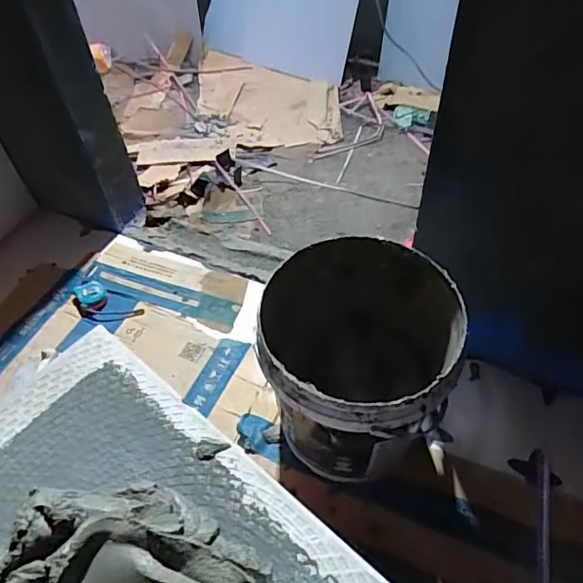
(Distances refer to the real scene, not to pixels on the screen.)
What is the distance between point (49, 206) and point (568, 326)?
1330 mm

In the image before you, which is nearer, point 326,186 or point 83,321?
point 83,321

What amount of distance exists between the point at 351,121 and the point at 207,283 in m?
0.845

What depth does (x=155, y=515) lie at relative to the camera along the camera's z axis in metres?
0.569

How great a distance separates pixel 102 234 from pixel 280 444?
0.742m

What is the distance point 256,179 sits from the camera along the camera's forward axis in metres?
1.501

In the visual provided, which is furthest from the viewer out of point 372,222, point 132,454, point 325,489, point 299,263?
point 372,222

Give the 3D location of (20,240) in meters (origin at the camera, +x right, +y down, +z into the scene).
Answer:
(-0.751, -0.142, 1.407)

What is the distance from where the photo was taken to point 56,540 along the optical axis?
0.544 meters

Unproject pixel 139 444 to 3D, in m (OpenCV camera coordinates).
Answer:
(-0.195, 0.196, 0.652)

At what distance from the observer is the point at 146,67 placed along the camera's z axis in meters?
1.993

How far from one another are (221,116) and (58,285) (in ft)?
2.693

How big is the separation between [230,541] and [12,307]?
960 mm

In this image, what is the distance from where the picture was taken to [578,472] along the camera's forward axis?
1068mm

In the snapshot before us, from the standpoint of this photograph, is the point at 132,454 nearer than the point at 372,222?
Yes

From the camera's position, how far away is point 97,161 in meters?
1.214

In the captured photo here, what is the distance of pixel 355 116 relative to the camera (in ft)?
5.691

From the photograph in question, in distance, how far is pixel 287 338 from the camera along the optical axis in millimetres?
936

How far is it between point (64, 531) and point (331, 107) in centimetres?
150.6

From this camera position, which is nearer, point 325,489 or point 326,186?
point 325,489

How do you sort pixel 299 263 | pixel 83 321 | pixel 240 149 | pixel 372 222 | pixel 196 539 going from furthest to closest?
pixel 240 149, pixel 372 222, pixel 83 321, pixel 299 263, pixel 196 539

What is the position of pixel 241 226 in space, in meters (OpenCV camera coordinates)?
(-0.135, -0.176, 1.384)

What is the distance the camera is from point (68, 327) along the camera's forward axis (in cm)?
119.1
